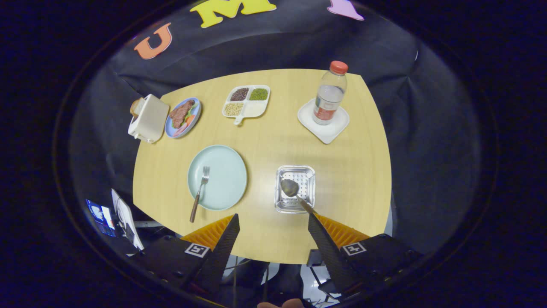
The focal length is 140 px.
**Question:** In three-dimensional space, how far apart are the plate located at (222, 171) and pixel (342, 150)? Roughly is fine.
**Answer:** 35 centimeters

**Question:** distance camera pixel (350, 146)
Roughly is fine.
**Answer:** 36 centimeters

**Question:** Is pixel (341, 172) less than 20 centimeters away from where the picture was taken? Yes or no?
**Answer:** No

